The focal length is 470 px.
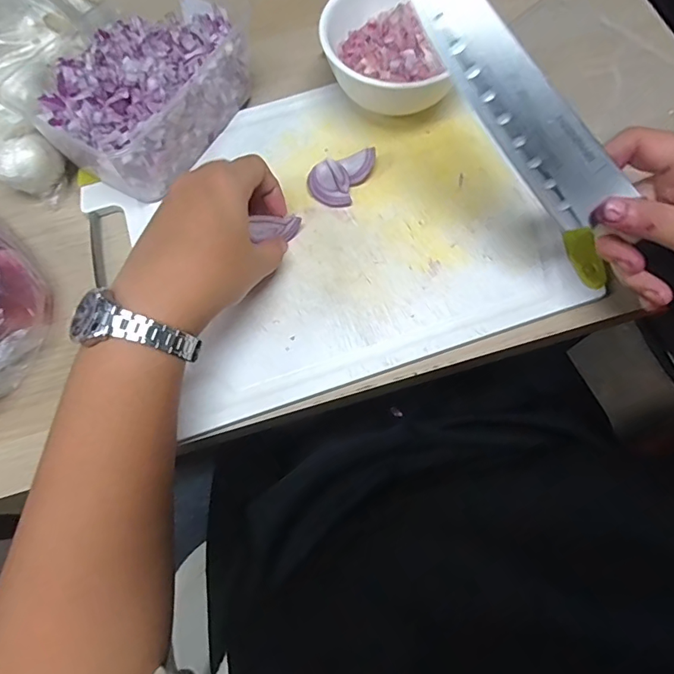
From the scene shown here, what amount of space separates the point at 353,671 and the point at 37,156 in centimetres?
38.5

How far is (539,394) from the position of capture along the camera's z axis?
0.503 meters

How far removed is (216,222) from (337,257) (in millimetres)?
110

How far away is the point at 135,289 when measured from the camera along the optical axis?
0.752 ft

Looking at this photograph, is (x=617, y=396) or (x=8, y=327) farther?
(x=617, y=396)

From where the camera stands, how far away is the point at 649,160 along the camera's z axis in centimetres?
25.2

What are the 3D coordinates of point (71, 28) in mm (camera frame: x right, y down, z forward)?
(-198, -230, 347)

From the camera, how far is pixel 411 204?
353mm

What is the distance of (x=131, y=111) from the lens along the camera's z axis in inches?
12.91

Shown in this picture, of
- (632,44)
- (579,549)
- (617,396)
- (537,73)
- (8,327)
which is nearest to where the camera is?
(579,549)

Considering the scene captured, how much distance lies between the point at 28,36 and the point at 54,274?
170mm

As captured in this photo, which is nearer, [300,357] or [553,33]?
[300,357]

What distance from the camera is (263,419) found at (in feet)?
1.018

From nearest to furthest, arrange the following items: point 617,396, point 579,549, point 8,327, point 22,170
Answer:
point 579,549 < point 8,327 < point 22,170 < point 617,396

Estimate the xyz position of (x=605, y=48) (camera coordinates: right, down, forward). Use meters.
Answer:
(0.239, -0.257, 0.415)

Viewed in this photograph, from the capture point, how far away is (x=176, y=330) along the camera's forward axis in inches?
9.18

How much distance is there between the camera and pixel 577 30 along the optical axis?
424mm

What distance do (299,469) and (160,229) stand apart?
302mm

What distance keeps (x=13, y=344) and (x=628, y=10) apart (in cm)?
56.3

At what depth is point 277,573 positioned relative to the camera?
11.47 inches

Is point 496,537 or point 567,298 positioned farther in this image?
point 567,298

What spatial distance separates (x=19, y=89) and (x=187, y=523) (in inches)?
15.43

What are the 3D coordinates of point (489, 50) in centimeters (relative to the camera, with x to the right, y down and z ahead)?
(8.2, -15.3, 24.9)
